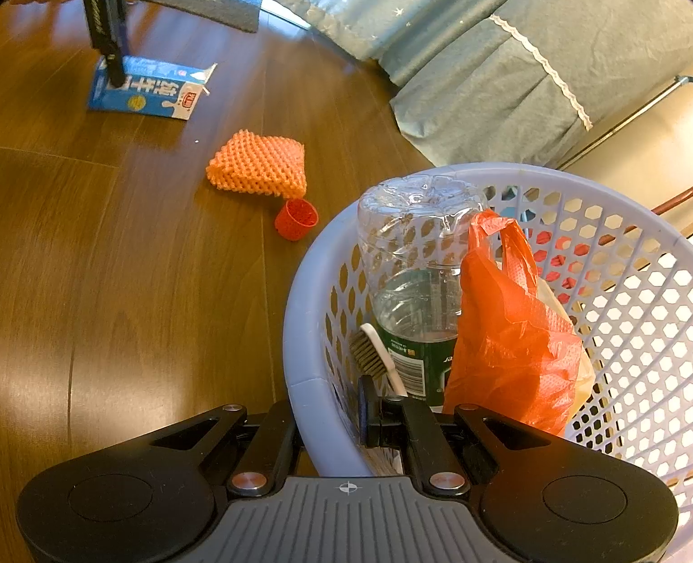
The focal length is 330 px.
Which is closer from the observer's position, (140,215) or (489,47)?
(140,215)

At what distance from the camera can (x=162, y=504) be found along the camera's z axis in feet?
0.14

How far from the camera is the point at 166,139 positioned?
0.897ft

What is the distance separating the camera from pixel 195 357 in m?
0.20

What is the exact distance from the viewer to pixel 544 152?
0.67m

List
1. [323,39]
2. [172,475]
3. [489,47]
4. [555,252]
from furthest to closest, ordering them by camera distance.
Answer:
[323,39], [489,47], [555,252], [172,475]

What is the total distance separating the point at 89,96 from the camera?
0.768 feet

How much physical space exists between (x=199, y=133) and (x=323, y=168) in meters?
0.16

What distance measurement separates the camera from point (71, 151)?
200 millimetres

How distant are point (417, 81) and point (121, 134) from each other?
2.353 feet

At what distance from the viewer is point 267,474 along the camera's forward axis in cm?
5.7

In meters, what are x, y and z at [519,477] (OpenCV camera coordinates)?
(0.034, 0.038, 0.052)

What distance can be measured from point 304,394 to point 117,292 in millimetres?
168

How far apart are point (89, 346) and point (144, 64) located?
26.3 centimetres

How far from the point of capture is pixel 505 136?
0.67 metres

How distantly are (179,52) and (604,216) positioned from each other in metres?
0.54

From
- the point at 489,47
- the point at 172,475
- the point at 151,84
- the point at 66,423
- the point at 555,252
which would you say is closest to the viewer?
the point at 172,475

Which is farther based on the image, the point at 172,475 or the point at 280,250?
the point at 280,250

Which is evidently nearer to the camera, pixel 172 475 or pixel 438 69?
pixel 172 475

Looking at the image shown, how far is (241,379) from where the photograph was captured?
0.692 ft

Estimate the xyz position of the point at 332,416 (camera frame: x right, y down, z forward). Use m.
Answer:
(-0.004, 0.036, 0.085)

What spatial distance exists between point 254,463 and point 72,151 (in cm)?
29.4

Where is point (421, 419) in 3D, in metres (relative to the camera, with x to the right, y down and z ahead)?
(0.020, 0.035, 0.081)
